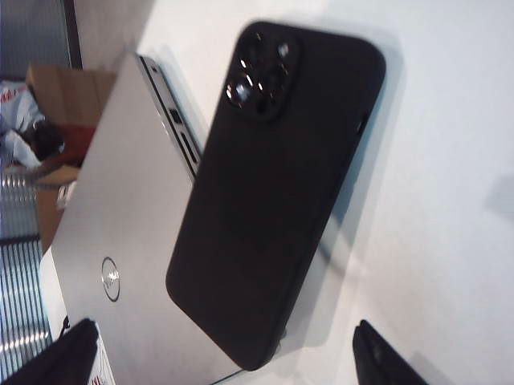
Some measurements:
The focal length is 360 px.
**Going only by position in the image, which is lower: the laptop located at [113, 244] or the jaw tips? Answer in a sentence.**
In the image, the jaw tips appear lower than the laptop located at [113, 244].

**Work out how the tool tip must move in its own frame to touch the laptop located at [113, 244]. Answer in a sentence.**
It's 12.2 cm left, 12.2 cm down and 18.1 cm forward in the gripper's frame.

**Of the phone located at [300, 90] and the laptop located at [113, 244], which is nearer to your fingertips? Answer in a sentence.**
Pretty sure it's the phone.

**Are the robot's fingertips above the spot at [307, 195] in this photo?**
No.

